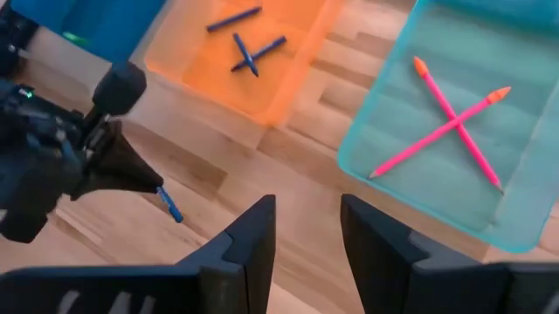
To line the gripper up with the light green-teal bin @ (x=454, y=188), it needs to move eighteen centimetres to the right.
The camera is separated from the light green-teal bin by thirty-two centimetres.
